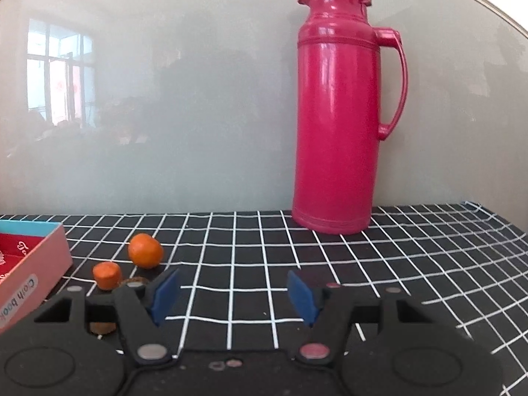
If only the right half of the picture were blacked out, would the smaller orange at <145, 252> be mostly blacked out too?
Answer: no
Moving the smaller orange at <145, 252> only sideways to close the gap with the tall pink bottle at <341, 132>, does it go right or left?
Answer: right
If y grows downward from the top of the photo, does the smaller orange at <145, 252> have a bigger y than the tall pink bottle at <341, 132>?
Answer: yes
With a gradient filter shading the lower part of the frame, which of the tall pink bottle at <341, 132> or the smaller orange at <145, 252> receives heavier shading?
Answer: the smaller orange
